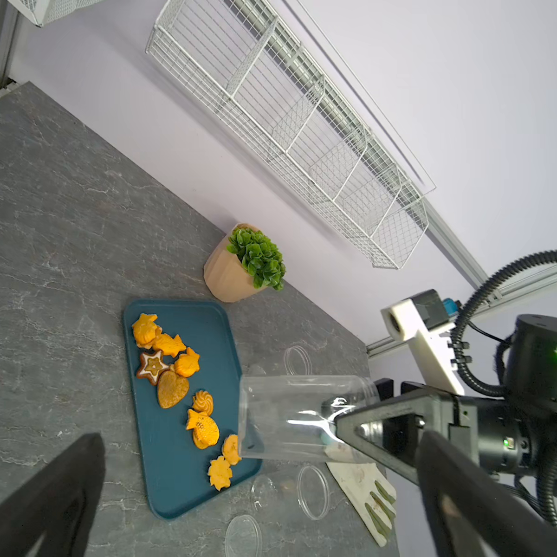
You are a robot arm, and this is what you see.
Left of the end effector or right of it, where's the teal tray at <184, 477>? Left
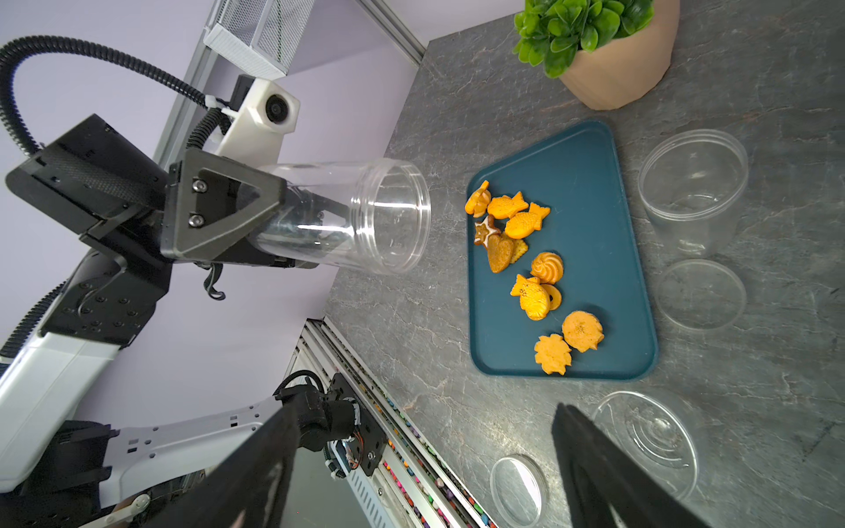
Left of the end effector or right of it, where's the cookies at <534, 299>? Right
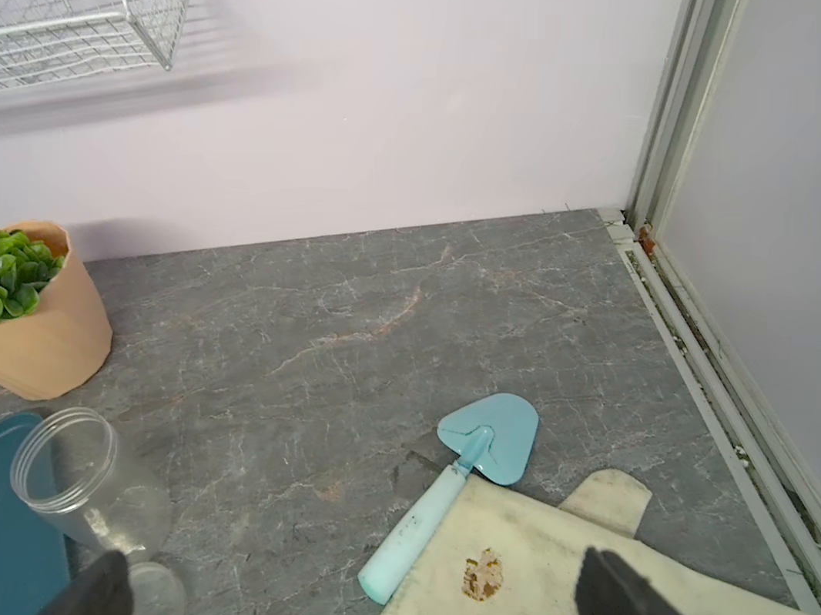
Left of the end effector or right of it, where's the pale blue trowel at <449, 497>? Right
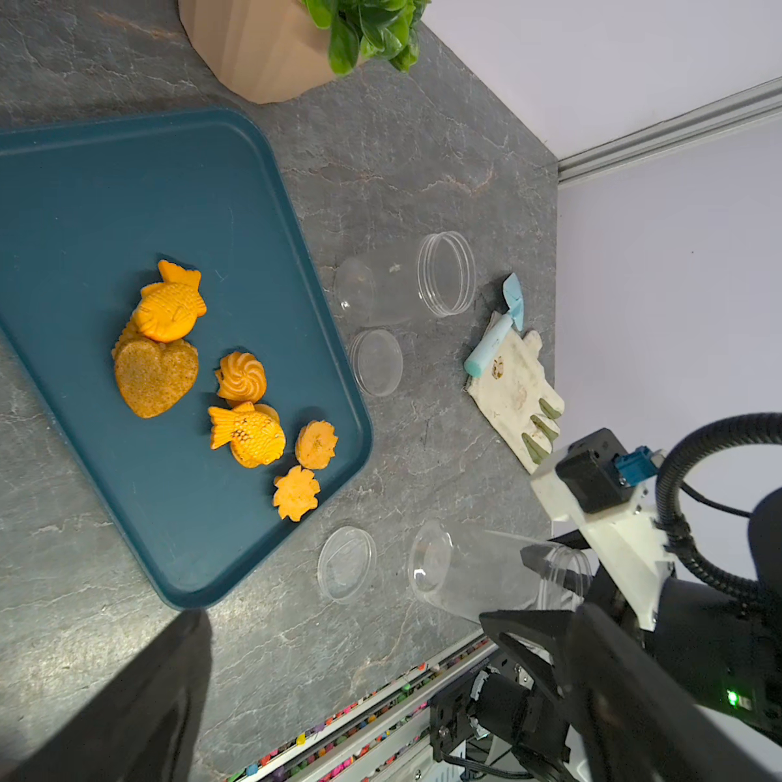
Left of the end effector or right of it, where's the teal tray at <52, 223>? Left
